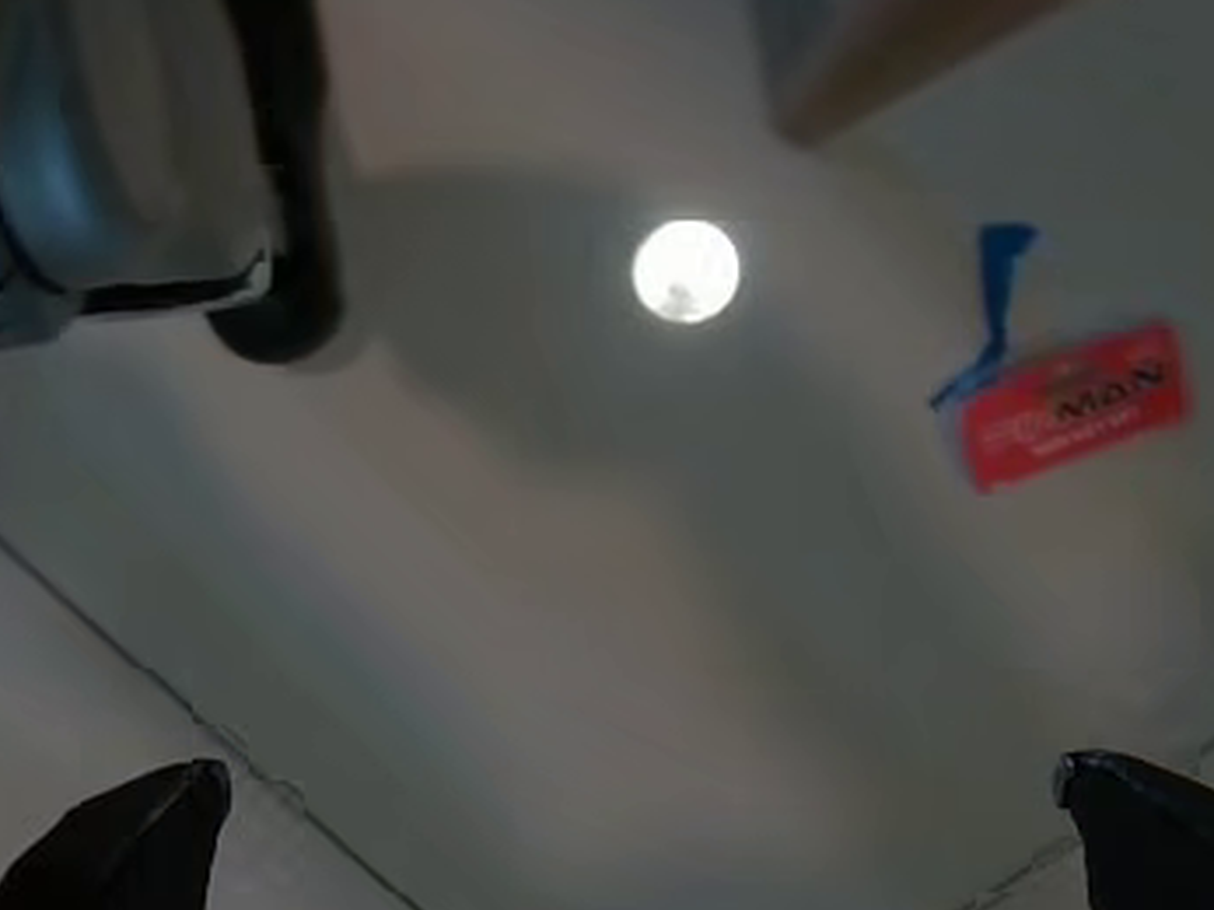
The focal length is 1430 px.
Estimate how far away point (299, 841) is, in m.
0.667
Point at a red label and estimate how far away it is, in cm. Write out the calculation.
Location: (1100, 393)
Opposite edges: (962, 442), (1182, 362)
Span in the image = √((1182 - 962)² + (442 - 362)²) = 234 px
Actual span ≈ 9.5 cm
Depth = focal length · actual span / span in the image = 1430 · 9.5 / 234 = 58.1 cm
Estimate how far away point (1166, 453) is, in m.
0.603
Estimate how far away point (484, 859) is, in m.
0.674
